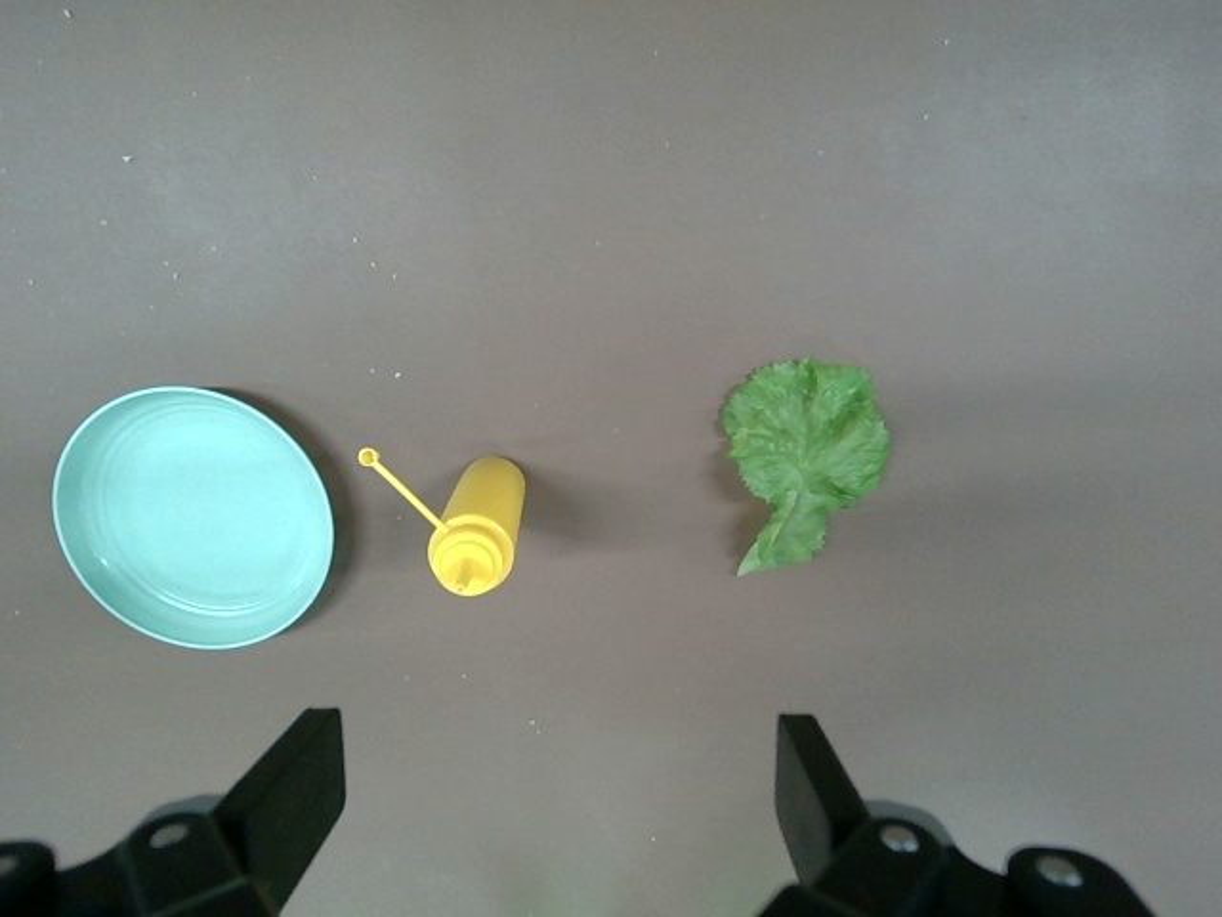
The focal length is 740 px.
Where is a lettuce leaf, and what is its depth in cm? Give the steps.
Location: (804, 428)
Opposite edges: (797, 360), (819, 548)
Size in pixels = sqrt((819 - 797)**2 + (548 - 360)**2) = 189 px
True size ~ 14.2 cm
Distance = focal length * true size / size in pixels = 740 * 14.2 / 189 = 55.6 cm
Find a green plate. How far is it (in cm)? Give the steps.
Location: (193, 511)
Opposite edges: (91, 416), (295, 620)
Size in pixels = sqrt((295 - 91)**2 + (620 - 416)**2) = 288 px
True size ~ 19.9 cm
Distance = focal length * true size / size in pixels = 740 * 19.9 / 288 = 51.1 cm
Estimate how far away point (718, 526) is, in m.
0.558
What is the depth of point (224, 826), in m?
0.112
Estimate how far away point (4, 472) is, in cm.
54.3
